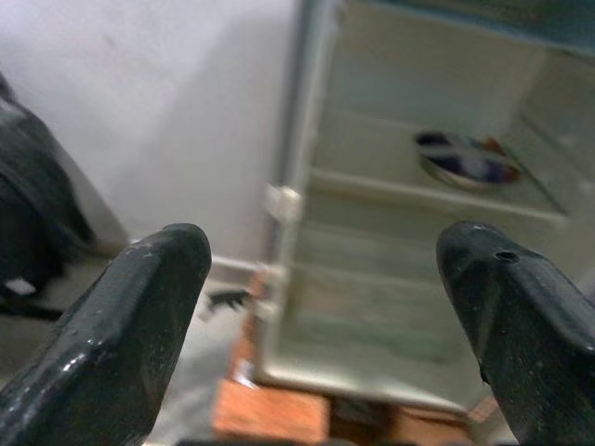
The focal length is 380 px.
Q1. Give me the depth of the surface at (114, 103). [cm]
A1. The surface at (114, 103) sits about 83.2 cm away.

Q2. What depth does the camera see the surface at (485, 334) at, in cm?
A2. Approximately 7.9 cm.

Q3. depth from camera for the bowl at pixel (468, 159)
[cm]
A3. 55.0 cm, roughly.

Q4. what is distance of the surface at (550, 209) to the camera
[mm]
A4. Looks like 554 mm.

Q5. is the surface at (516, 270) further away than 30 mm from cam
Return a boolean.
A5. True

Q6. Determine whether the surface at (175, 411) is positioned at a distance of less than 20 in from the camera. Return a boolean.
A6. False

